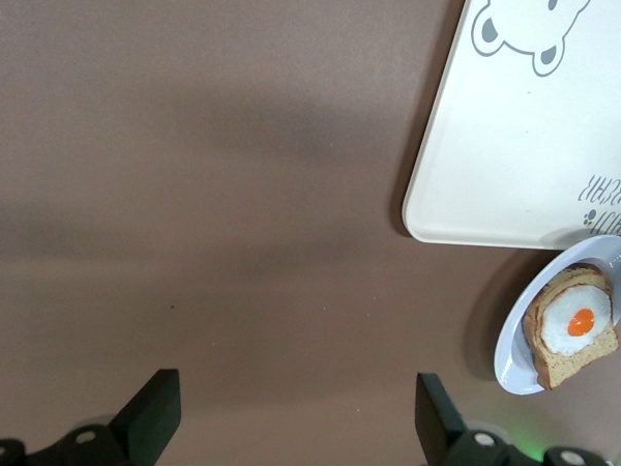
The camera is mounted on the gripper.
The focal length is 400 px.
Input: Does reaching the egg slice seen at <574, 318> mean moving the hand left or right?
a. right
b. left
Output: a
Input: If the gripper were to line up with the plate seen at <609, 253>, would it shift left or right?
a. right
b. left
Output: a
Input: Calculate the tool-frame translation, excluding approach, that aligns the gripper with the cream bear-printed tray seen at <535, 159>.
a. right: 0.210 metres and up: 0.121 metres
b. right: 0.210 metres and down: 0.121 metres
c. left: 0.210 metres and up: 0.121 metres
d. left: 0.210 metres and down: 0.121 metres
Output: a
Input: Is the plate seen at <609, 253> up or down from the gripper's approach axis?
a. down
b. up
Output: b
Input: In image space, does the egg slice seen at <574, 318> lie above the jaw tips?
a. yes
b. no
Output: a
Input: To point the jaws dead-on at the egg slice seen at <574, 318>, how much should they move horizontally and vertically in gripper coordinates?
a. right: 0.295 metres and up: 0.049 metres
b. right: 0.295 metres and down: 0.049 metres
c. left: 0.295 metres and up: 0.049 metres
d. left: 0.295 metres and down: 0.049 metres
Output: b
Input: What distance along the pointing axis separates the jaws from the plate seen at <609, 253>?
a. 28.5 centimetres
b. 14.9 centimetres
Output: a
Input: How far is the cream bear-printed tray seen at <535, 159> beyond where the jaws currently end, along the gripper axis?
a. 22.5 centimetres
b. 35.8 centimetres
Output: a
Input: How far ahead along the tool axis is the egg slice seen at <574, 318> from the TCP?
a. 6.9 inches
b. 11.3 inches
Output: b
